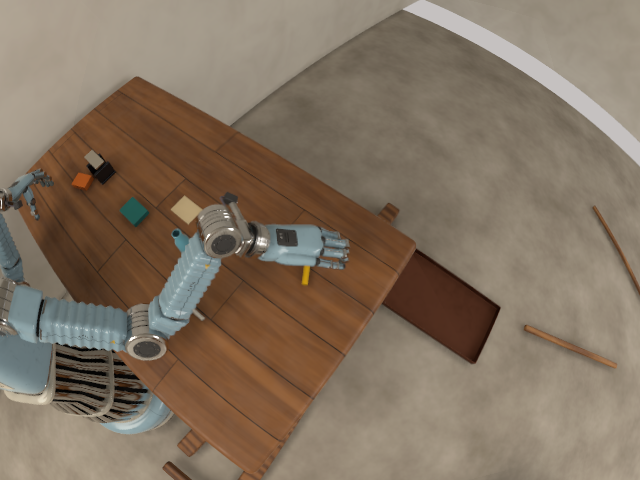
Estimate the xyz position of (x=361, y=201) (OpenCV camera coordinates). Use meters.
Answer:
(0.230, -0.213, 1.783)

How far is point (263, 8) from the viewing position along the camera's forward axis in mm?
1494

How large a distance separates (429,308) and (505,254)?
0.63 metres

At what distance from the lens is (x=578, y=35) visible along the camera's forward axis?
229.0 centimetres

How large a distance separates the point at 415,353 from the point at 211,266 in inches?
48.22

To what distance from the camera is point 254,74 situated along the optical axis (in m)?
1.84

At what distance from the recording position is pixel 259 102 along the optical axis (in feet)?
6.83

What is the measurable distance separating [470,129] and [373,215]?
5.837 feet

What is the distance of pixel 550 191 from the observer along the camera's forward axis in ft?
6.43

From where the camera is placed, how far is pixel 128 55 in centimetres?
103.7

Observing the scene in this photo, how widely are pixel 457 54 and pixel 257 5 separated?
211.3 centimetres

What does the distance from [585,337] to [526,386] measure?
0.60 m

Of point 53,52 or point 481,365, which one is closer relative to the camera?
point 53,52

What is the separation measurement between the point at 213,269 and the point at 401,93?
7.236ft

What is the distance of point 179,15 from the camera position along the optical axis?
110.9 centimetres

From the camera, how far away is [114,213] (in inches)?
31.26

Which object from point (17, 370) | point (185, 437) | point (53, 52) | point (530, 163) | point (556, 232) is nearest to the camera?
point (17, 370)

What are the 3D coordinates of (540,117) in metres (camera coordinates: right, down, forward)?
(2.001, -1.112, 2.338)

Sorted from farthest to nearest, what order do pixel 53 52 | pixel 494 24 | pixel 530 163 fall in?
pixel 494 24, pixel 530 163, pixel 53 52

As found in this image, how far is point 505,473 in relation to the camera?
1.17m

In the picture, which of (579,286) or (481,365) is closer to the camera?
(481,365)

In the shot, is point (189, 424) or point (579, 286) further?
point (579, 286)

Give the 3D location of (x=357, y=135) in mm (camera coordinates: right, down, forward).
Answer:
(240, -668, 1998)
